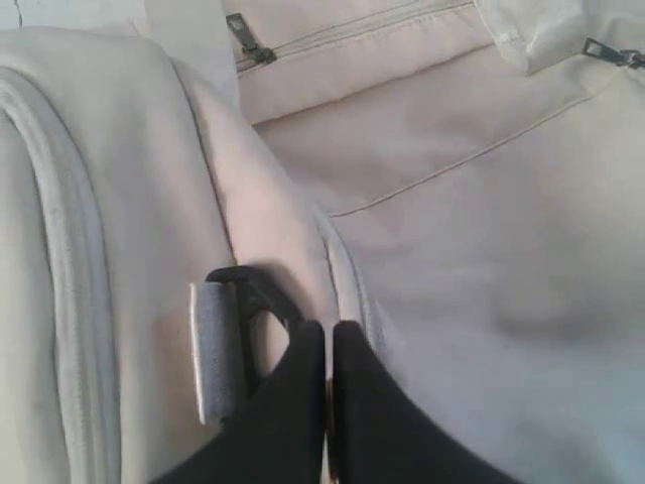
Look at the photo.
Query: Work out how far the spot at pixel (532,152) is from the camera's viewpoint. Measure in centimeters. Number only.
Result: 31.8
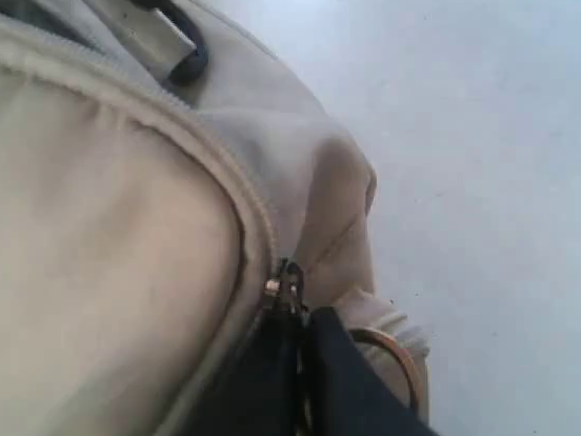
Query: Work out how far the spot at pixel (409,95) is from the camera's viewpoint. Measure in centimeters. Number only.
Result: 36.7
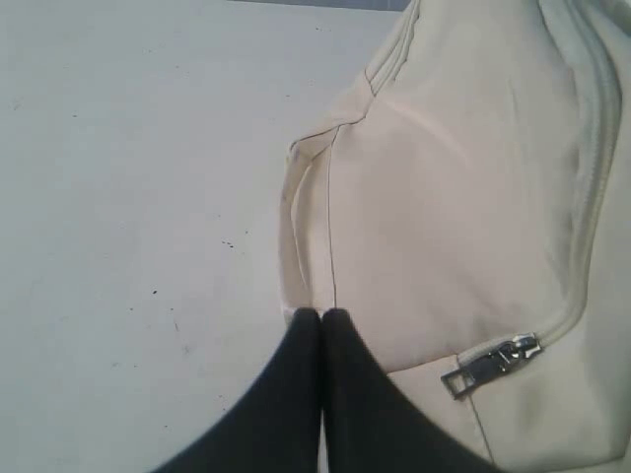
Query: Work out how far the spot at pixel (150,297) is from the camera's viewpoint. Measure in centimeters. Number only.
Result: 27.3
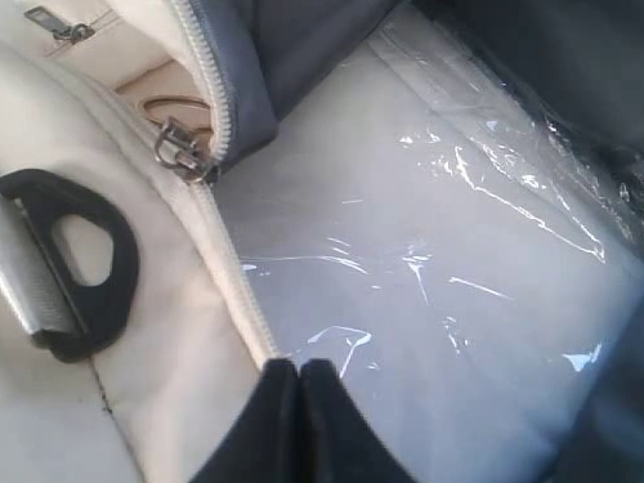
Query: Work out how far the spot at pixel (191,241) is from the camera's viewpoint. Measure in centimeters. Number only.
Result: 18.1
